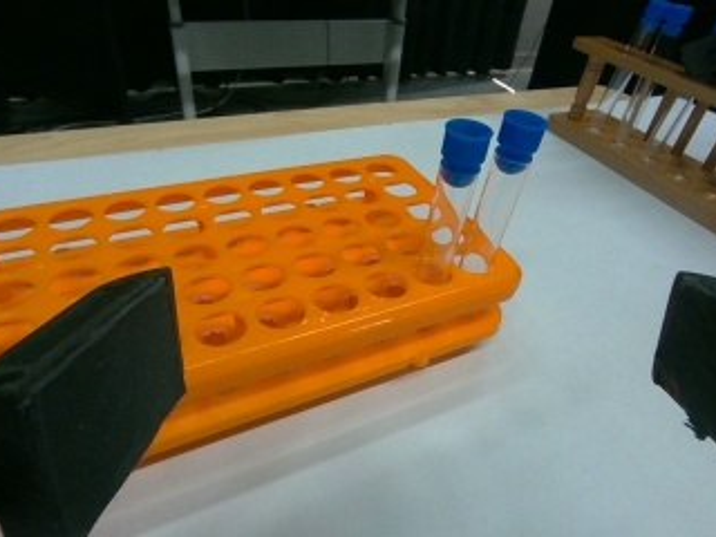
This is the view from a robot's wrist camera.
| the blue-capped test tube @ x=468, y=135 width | 1.3 centimetres |
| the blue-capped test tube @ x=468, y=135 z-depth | 16.1 centimetres |
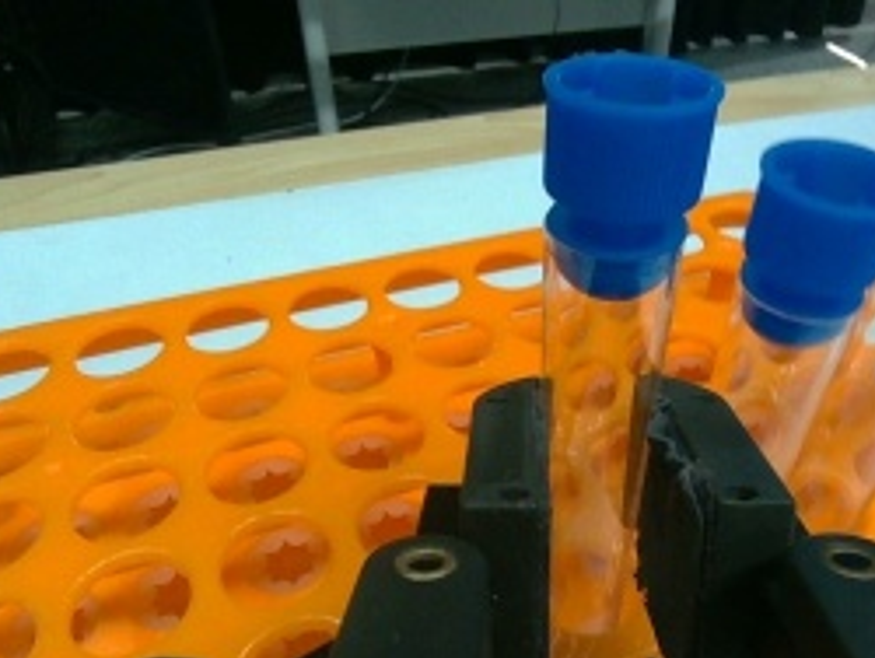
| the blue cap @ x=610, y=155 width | 1.3 centimetres |
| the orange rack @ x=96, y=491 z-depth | 13.5 centimetres |
